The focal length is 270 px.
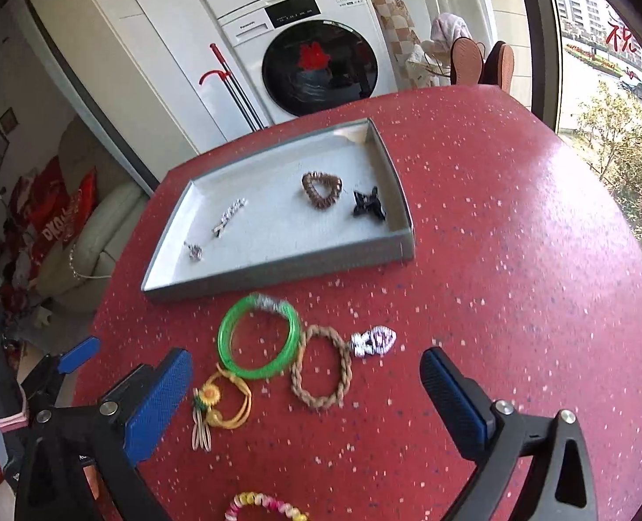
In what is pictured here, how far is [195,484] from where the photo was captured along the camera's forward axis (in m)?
0.148

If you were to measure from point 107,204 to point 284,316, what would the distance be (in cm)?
113.5

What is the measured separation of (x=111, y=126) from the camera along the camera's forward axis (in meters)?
0.762

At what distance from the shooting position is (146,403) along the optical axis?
6.2 centimetres

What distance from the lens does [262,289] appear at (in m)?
0.248

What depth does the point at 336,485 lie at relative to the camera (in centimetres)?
13.1

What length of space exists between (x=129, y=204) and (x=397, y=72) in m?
1.364

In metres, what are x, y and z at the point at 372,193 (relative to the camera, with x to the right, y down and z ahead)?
(0.049, -0.063, 0.249)

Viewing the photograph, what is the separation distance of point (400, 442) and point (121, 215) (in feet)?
4.058

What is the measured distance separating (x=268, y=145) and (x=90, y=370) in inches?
18.68

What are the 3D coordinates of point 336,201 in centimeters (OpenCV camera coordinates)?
(1.6, -6.2, 28.0)

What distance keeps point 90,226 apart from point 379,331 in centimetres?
116.6

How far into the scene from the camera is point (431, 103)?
14.42 inches

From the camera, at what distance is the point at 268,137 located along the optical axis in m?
0.458

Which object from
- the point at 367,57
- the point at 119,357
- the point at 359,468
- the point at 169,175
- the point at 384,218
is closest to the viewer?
the point at 359,468

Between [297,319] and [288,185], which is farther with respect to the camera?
[288,185]

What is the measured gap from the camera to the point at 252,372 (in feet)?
0.617

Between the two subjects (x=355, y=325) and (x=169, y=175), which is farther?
(x=169, y=175)

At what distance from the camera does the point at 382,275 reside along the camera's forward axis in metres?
0.218

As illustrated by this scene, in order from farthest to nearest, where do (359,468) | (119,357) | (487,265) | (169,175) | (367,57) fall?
(367,57) → (169,175) → (119,357) → (487,265) → (359,468)

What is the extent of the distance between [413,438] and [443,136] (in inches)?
13.30

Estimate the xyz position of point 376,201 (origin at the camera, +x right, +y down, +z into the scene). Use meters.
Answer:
(0.051, -0.054, 0.240)

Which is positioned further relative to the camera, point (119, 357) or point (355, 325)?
point (119, 357)
